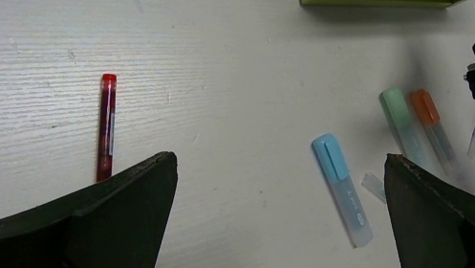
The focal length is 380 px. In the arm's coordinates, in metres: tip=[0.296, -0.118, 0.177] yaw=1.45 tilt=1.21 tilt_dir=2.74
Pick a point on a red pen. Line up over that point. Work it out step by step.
Red pen: pixel (109, 79)
Going straight down, the gripper lands at: (157, 182)
Gap right in the image ≈ -0.043 m
Gap up in the image ≈ 0.070 m
Image right, in the arm's axes = (cos(yaw), sin(yaw)) = (cos(1.45), sin(1.45)) = (0.121, 0.993)
Image up, in the arm's axes = (-sin(yaw), cos(yaw)) = (-0.993, 0.121)
Move = gap right * image right + gap up * image up = -0.043 * (0.121, 0.993) + 0.070 * (-0.993, 0.121) = (-0.075, -0.034) m
Target = tip + move = (0.296, -0.118) + (-0.075, -0.034) = (0.221, -0.152) m
Distance to move = sqrt((-0.075)^2 + (-0.034)^2) = 0.082 m
Already lined up (within 0.02 m)? 0.082 >= 0.02, so no
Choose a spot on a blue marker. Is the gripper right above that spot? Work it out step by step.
Blue marker: pixel (328, 149)
Going straight down, the gripper lands at: (157, 182)
Gap right in the image ≈ 0.153 m
Gap up in the image ≈ 0.037 m
Image right, in the arm's axes = (cos(yaw), sin(yaw)) = (cos(1.45), sin(1.45)) = (0.121, 0.993)
Image up, in the arm's axes = (-sin(yaw), cos(yaw)) = (-0.993, 0.121)
Move = gap right * image right + gap up * image up = 0.153 * (0.121, 0.993) + 0.037 * (-0.993, 0.121) = (-0.018, 0.156) m
Target = tip + move = (0.296, -0.118) + (-0.018, 0.156) = (0.278, 0.038) m
Distance to move = sqrt((-0.018)^2 + 0.156^2) = 0.157 m
Lined up (within 0.02 m)? 0.157 >= 0.02, so no
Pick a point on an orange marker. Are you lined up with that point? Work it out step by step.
Orange marker: pixel (425, 108)
Going straight down, the gripper lands at: (157, 182)
Gap right in the image ≈ 0.307 m
Gap up in the image ≈ 0.101 m
Image right, in the arm's axes = (cos(yaw), sin(yaw)) = (cos(1.45), sin(1.45)) = (0.121, 0.993)
Image up, in the arm's axes = (-sin(yaw), cos(yaw)) = (-0.993, 0.121)
Move = gap right * image right + gap up * image up = 0.307 * (0.121, 0.993) + 0.101 * (-0.993, 0.121) = (-0.063, 0.317) m
Target = tip + move = (0.296, -0.118) + (-0.063, 0.317) = (0.233, 0.199) m
Distance to move = sqrt((-0.063)^2 + 0.317^2) = 0.323 m
Lined up (within 0.02 m)? 0.323 >= 0.02, so no
